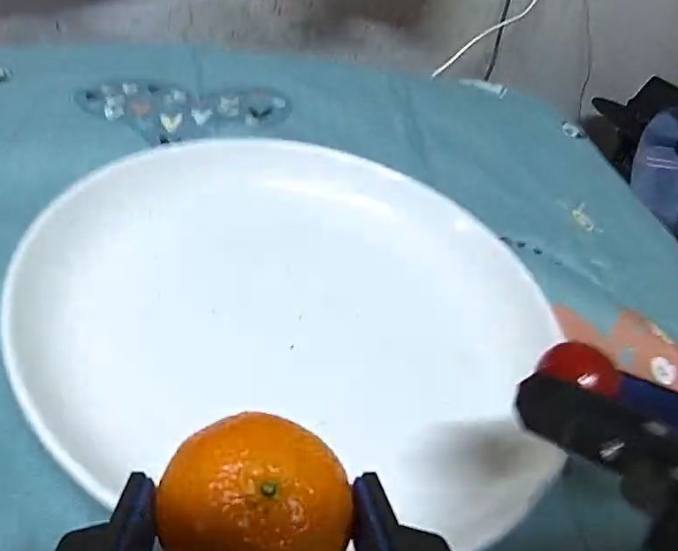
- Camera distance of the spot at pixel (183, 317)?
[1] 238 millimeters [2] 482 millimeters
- [1]
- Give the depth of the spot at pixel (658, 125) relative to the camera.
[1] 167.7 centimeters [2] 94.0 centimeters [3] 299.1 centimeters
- [2]
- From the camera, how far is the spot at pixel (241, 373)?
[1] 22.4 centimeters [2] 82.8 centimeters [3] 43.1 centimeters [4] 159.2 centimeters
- [1]
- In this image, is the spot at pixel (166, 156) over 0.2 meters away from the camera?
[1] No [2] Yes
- [2]
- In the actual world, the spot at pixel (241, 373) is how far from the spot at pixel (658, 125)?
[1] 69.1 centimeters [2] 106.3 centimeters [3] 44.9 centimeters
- [2]
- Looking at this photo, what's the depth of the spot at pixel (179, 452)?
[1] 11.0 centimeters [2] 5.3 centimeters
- [1]
